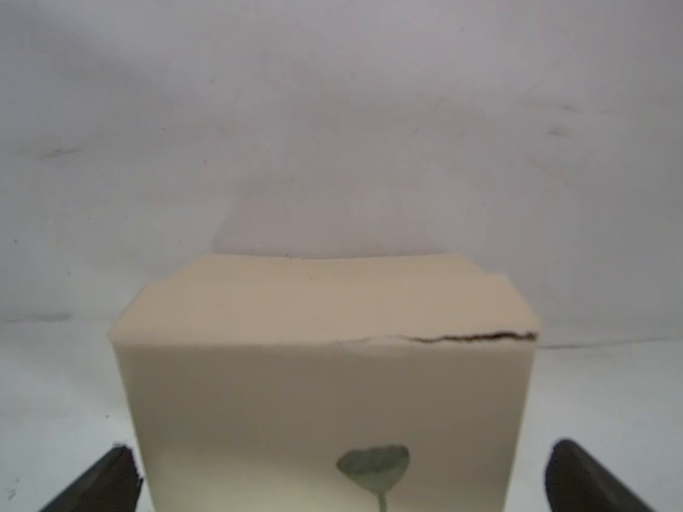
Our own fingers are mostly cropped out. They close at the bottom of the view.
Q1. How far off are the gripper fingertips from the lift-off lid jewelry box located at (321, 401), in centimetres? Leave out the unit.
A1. 2.3

